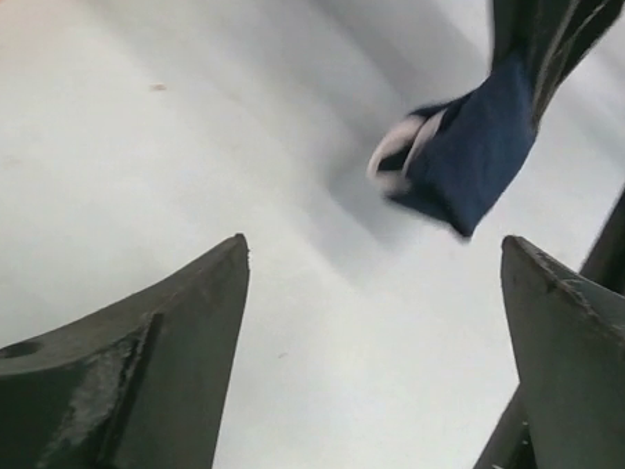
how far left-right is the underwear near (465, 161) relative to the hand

1.5 in to the right.

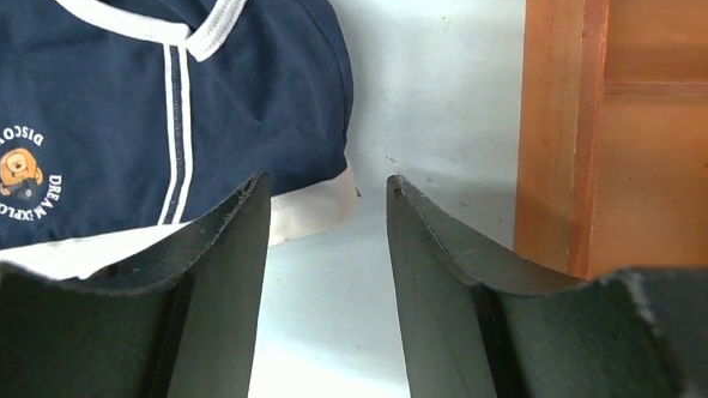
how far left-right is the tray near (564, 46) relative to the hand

2.7 in to the right.

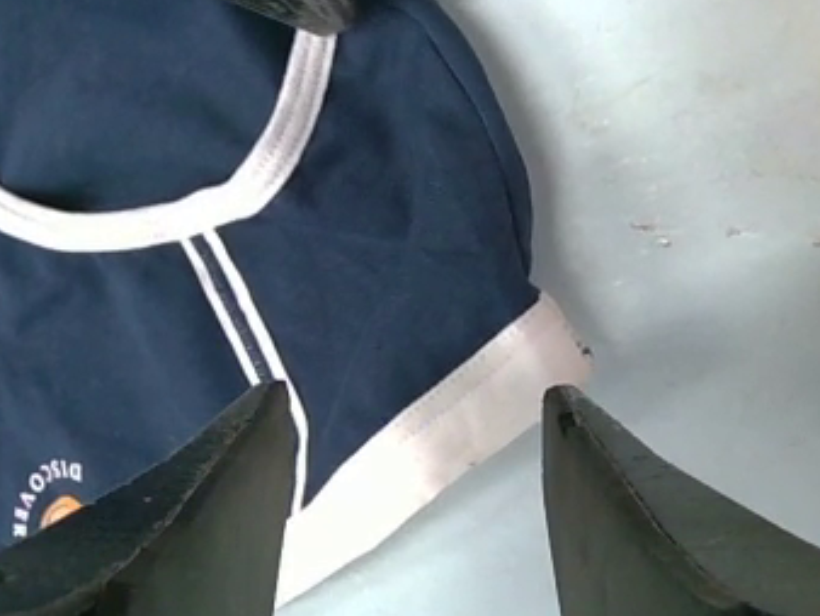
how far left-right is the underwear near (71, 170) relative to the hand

3.1 in to the left.

